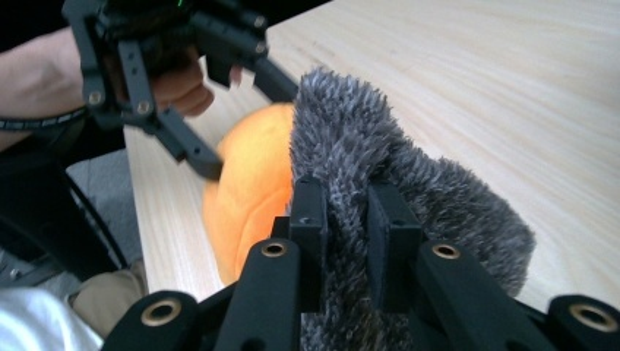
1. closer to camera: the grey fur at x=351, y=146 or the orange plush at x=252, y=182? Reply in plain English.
Looks like the grey fur.
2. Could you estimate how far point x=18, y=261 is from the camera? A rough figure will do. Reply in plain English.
Roughly 1233 millimetres from the viewpoint.
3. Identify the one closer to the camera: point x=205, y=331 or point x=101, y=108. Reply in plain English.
The closer one is point x=205, y=331.
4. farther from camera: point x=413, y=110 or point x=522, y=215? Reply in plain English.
It's point x=413, y=110.
